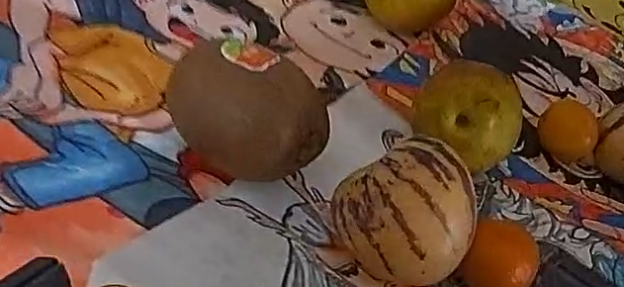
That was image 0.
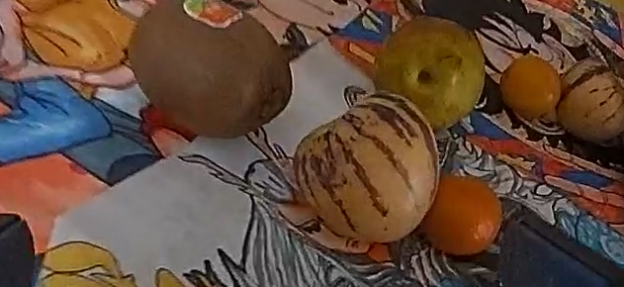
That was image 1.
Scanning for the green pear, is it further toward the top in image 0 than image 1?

no

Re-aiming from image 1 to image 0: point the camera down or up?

up

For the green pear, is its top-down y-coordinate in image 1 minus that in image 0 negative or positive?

negative

